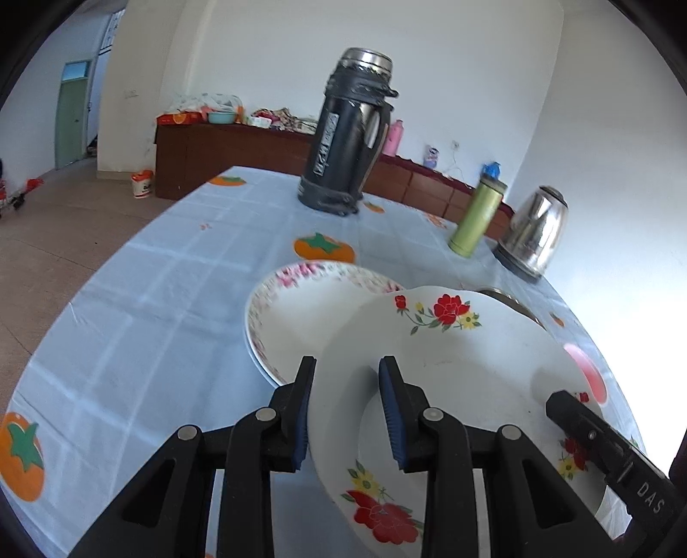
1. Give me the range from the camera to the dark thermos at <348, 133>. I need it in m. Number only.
0.421
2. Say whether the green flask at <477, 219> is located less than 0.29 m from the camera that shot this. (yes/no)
No.
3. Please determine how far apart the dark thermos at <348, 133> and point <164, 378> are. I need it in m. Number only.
0.449
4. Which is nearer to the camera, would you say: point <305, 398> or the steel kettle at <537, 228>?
point <305, 398>
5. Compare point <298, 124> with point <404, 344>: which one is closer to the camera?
point <404, 344>
